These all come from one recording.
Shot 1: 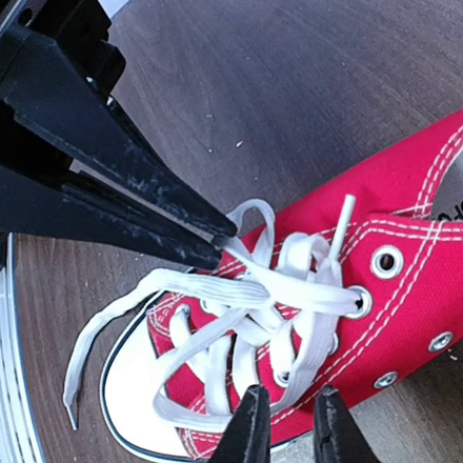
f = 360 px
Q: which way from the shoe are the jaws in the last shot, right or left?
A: Left
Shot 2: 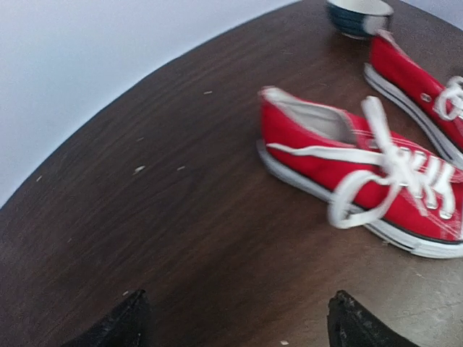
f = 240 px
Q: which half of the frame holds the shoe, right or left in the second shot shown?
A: Right
